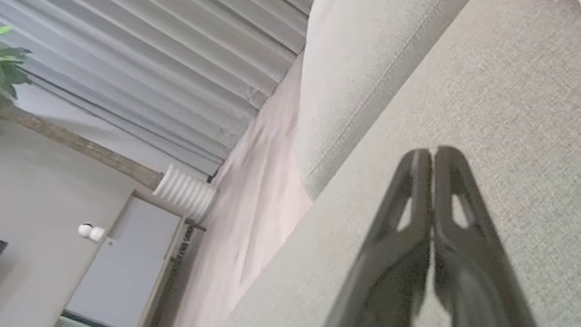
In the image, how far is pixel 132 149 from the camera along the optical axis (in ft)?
13.985

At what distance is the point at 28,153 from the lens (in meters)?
3.686

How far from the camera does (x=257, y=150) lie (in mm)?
3316

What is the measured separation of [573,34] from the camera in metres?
0.225

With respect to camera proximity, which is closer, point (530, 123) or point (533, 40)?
point (530, 123)

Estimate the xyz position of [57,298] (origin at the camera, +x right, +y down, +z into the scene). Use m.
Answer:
(-1.147, 0.679, 3.015)

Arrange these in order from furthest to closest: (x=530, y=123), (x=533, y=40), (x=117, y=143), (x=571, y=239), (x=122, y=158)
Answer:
(x=117, y=143)
(x=122, y=158)
(x=533, y=40)
(x=530, y=123)
(x=571, y=239)

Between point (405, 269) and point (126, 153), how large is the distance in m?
4.201

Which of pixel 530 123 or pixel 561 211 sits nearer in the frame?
pixel 561 211

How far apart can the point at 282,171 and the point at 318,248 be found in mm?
2031

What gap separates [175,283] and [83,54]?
188.8cm

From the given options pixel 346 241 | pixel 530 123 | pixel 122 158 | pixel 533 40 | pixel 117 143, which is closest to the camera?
pixel 530 123

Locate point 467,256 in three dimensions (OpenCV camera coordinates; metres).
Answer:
(0.025, 0.014, 0.072)

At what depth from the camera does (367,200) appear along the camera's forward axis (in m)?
0.352

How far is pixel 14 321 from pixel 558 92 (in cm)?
306.0

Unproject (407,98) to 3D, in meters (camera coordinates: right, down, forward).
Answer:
(0.092, -0.052, 0.400)

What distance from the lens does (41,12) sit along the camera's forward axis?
4.006 meters

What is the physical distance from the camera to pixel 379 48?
0.673 metres

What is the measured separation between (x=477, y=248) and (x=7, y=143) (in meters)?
3.982

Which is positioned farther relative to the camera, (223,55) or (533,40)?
(223,55)

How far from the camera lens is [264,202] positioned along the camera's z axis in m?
2.436

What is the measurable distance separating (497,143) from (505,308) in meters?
0.195

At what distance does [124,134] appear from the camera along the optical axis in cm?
441.8
